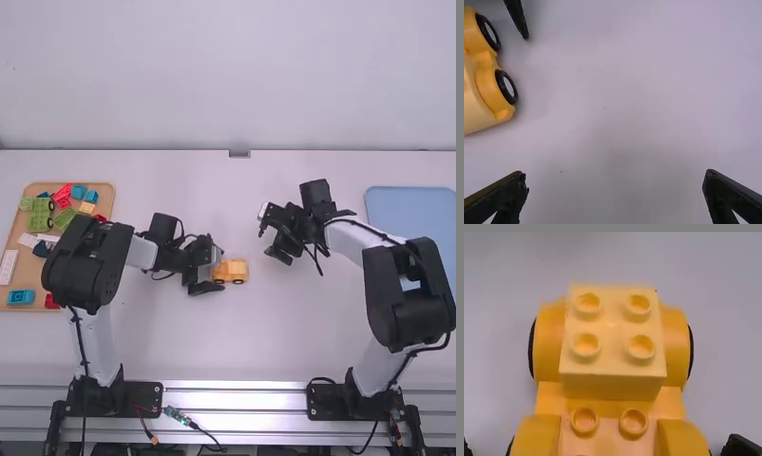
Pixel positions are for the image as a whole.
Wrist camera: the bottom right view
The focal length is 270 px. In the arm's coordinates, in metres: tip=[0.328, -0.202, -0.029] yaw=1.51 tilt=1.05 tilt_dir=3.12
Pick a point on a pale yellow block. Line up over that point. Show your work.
Pale yellow block: pixel (612, 344)
Going straight down, the gripper lands at: (595, 450)
Offset right in the image ≈ 0.008 m
Offset up in the image ≈ 0.025 m
Image right, in the arm's axes = (cos(yaw), sin(yaw)) = (cos(1.51), sin(1.51)) = (0.061, 0.998)
Image up, in the arm's axes = (-sin(yaw), cos(yaw)) = (-0.998, 0.061)
Move = offset right × image right + offset up × image up = 0.008 × (0.061, 0.998) + 0.025 × (-0.998, 0.061) = (-0.024, 0.010) m
Target = tip + move = (0.328, -0.202) + (-0.024, 0.010) = (0.304, -0.192) m
Distance to move = √((-0.024)² + 0.010²) = 0.026 m
Lined up before the move (within 0.02 m)? 0.026 ≥ 0.02, so no
